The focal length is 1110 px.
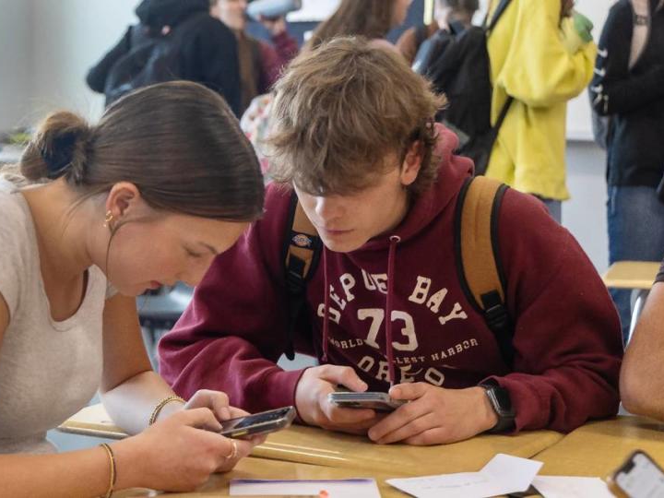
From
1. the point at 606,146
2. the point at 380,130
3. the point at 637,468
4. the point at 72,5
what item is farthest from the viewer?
the point at 72,5

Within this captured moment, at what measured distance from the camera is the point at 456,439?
5.71 ft

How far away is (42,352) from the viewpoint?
156 centimetres

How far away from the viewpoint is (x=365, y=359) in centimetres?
203

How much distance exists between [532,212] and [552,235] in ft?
0.17

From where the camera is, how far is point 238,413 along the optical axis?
1.70 metres

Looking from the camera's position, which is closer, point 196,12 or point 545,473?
point 545,473

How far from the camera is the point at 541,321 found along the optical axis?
188cm

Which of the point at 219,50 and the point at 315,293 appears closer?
the point at 315,293

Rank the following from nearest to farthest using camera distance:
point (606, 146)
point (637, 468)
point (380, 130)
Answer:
1. point (637, 468)
2. point (380, 130)
3. point (606, 146)

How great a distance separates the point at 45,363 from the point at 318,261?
23.3 inches

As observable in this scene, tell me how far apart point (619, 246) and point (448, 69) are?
89 cm

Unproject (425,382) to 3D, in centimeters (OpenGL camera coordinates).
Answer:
(17, -24, -199)

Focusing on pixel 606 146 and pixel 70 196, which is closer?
pixel 70 196

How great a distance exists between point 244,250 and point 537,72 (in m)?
2.14

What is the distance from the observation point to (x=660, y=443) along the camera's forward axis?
1757mm

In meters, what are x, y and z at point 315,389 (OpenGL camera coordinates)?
(-0.03, -0.23, -1.80)

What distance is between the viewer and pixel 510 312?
1912 mm

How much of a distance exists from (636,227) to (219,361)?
2389mm

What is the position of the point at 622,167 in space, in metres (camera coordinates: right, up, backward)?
(1.06, 0.30, -4.04)

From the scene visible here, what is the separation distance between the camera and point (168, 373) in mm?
2063

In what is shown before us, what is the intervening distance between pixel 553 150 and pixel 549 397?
2.36 m

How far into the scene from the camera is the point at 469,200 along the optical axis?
75.4 inches
